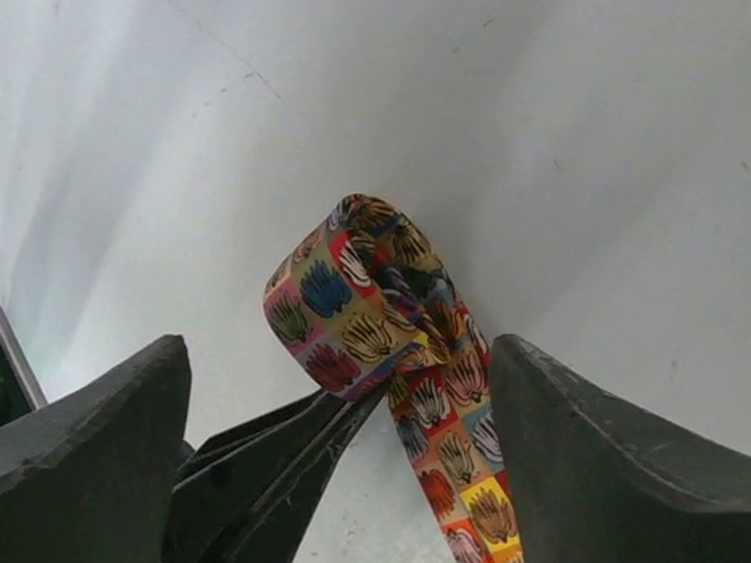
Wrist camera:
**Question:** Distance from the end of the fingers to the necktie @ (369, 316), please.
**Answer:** 0.086 m, roughly.

